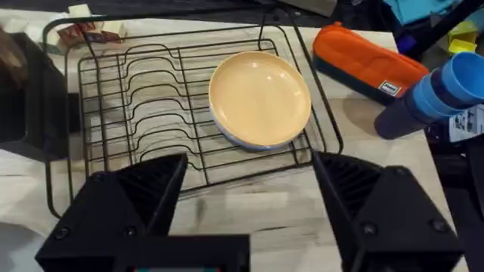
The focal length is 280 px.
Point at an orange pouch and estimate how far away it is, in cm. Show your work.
Position in the image: (367, 60)
Edges: (354, 90), (377, 44)
Span in pixels = √((377 − 354)² + (90 − 44)²) = 51 px
True span ≈ 10.3 cm
Distance = focal length × true span ÷ span in pixels = 280 × 10.3 ÷ 51 = 56.5 cm
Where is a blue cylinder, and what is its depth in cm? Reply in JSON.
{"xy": [435, 94], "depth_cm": 39.9}
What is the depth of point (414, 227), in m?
0.114
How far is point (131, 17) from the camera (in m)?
0.475
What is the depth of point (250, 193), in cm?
46.4
